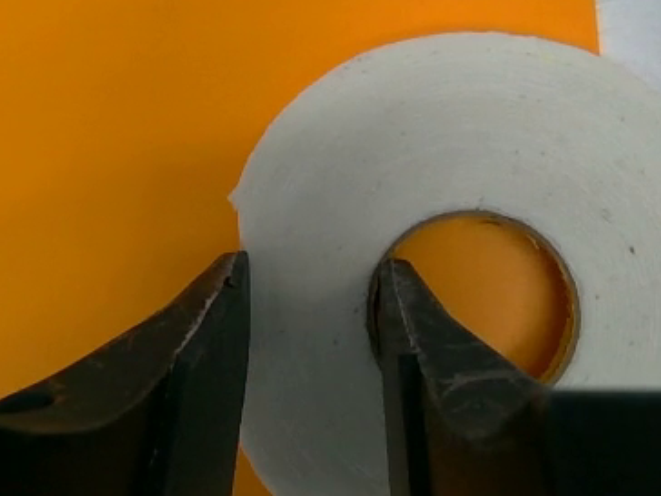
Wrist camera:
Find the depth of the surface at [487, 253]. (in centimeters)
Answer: 14.6 centimeters
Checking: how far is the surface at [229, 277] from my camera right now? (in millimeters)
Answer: 132 millimeters
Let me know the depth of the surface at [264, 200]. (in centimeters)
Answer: 14.6 centimeters
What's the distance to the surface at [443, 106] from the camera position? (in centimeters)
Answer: 13.9 centimeters
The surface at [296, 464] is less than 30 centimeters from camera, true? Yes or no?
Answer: yes
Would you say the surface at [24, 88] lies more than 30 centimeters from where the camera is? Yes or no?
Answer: no
